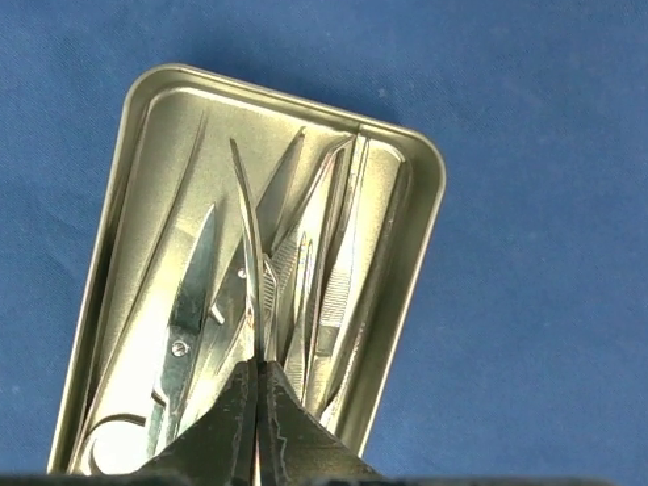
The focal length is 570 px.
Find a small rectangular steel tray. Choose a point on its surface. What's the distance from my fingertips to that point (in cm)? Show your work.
Where the fingertips would meet: at (258, 372), depth ~ 15.0 cm
Small rectangular steel tray: at (338, 175), depth ~ 17.1 cm
Ahead = object depth - fingertip depth = 17.1 - 15.0 = 2.1 cm
Right of the fingertips ~ 2.4 cm
Down from the fingertips ~ -5.7 cm
Straight-line distance = sqrt(ahead**2 + right**2 + down**2) = sqrt(2.1**2 + 2.4**2 + (-5.7)**2) = 6.5 cm
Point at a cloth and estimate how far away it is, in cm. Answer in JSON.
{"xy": [609, 357], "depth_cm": 19.2}
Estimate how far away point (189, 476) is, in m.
0.076
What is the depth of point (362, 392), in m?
0.184
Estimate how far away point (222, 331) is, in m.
0.180
